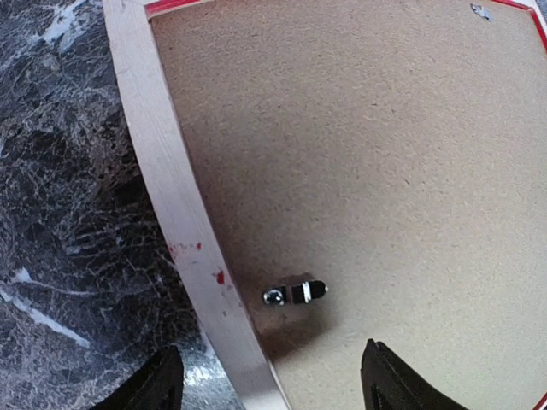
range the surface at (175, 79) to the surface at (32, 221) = 82 mm
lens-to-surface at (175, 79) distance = 96 mm
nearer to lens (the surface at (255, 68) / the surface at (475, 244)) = the surface at (255, 68)
